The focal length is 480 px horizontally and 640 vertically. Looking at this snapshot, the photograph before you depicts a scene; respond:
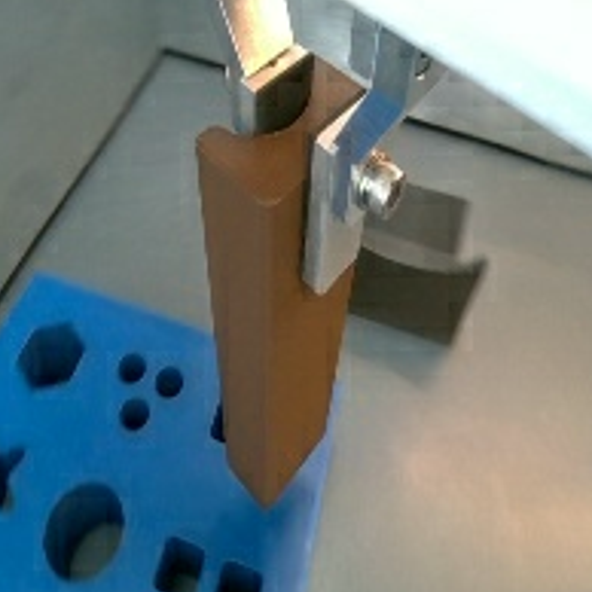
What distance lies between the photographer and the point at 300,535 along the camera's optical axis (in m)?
0.265

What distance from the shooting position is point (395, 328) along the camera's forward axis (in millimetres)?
413

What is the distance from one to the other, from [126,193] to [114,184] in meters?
0.017

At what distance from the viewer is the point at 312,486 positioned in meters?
0.281

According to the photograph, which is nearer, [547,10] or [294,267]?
[547,10]

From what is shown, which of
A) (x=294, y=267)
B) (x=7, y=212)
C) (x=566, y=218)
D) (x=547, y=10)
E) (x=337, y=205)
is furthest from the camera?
(x=566, y=218)

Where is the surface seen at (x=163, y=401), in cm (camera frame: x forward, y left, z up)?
(29.9, 8.5, -5.0)

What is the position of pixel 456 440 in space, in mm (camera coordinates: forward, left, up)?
(364, -121, -82)

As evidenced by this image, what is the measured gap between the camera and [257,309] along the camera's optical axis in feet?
0.498

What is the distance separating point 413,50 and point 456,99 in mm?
501

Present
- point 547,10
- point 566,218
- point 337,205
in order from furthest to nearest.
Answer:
point 566,218, point 337,205, point 547,10

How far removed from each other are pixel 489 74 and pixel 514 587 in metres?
0.314

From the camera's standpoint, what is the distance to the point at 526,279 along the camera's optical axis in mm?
458

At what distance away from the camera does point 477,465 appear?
0.355 meters

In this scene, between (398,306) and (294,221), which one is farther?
(398,306)

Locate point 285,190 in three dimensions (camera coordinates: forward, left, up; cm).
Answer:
(12.8, 0.3, 2.1)

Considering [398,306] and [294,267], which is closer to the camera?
[294,267]

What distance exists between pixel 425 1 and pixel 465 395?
1.128ft

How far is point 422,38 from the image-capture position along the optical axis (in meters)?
0.078

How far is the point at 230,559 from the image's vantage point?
0.254m

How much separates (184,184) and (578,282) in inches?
15.14

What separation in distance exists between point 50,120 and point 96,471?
0.275 m

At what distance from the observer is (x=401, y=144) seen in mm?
544
